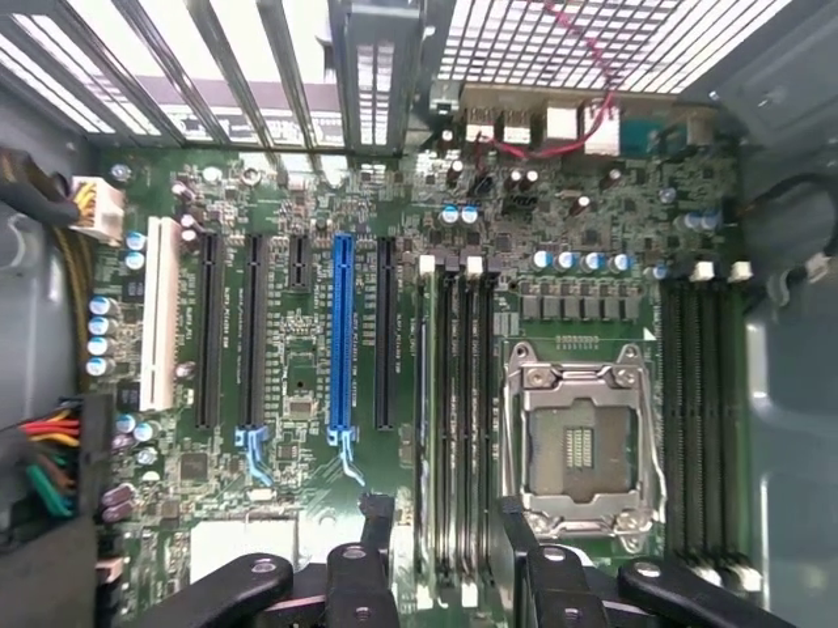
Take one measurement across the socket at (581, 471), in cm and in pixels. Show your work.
Physical size ≈ 8.4 cm
Edges: (580, 537), (584, 363)
Size in the image = sqrt((584 - 580)^2 + (537 - 363)^2) = 174 px
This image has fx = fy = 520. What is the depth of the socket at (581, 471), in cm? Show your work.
Distance = focal length * physical size / size in the image = 520 * 8.4 / 174 = 25.1 cm
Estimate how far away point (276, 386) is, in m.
0.243
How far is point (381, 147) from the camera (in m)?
0.245
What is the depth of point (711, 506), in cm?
25.5
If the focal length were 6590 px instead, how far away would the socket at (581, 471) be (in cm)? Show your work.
Distance = focal length * physical size / size in the image = 6590 * 8.4 / 174 = 318.1 cm
